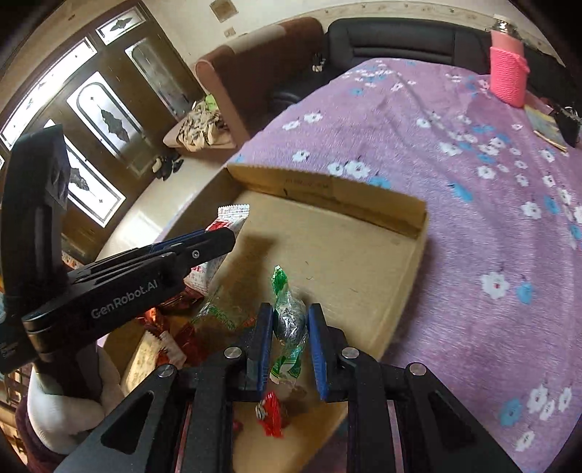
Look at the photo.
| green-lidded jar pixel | green-lidded jar not visible |
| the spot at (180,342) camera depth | 6.2 inches |
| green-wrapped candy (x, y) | (288,323) |
